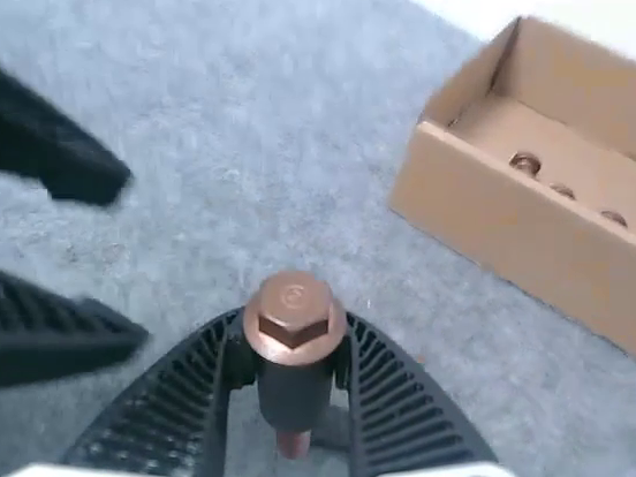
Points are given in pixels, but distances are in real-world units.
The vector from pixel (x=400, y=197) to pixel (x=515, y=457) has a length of 150 millimeters.
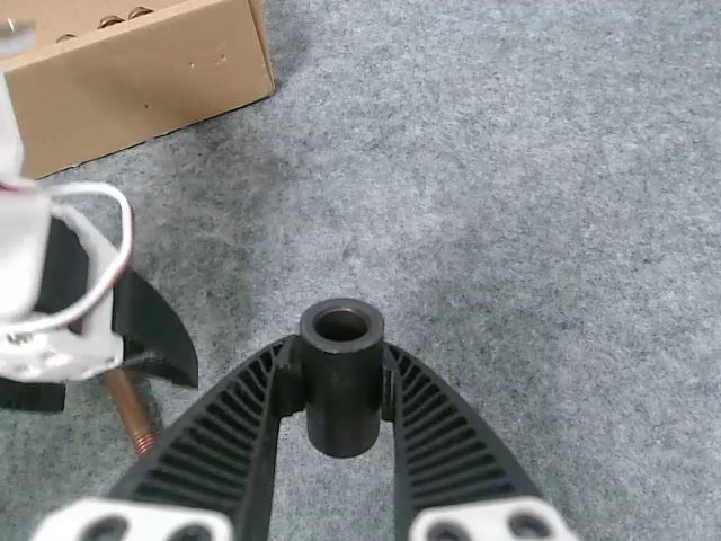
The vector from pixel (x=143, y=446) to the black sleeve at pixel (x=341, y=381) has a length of 140 millimeters.
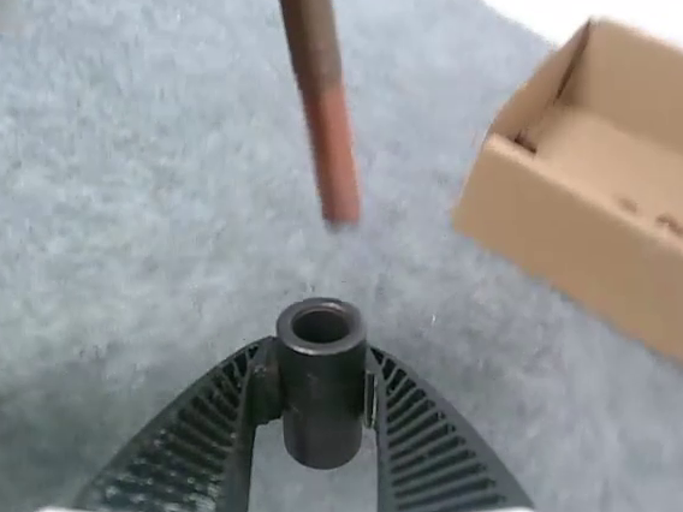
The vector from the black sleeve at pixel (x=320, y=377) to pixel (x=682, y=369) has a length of 260 millimeters.
